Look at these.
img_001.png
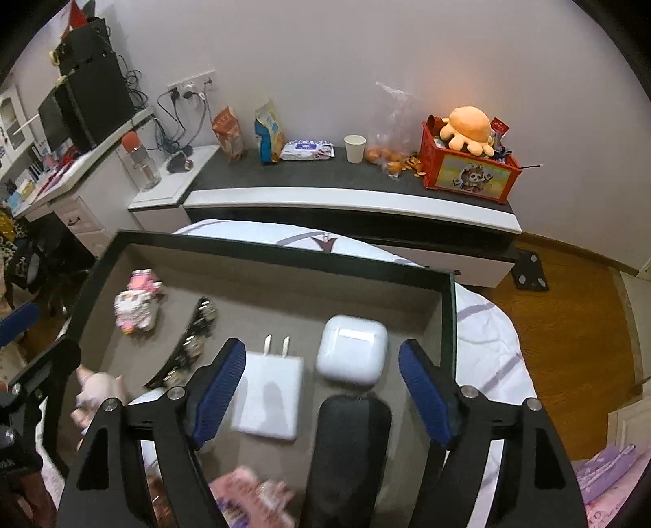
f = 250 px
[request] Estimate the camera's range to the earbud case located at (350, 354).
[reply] 14.8 cm
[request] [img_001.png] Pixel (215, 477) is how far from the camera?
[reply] 12.0 cm
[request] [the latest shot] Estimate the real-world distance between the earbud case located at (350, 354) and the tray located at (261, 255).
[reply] 8.6 cm
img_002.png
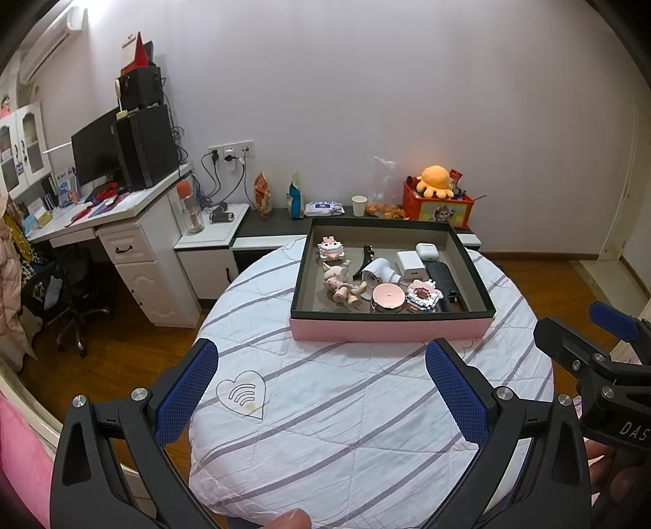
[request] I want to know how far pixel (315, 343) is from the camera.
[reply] 32.7 cm
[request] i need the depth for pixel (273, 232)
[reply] 114.3 cm
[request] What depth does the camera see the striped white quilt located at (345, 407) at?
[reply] 25.7 cm
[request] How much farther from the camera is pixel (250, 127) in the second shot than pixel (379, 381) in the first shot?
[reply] 91.4 cm
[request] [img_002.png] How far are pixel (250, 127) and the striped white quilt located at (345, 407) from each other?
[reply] 123.5 cm
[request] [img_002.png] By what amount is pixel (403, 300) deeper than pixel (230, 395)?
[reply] 4.4 cm
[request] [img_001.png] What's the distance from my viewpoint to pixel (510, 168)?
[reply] 57.2 cm
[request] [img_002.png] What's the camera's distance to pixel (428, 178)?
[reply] 106.3 cm
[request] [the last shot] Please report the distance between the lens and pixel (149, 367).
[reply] 102.0 cm
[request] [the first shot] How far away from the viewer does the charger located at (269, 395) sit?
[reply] 13.4 cm
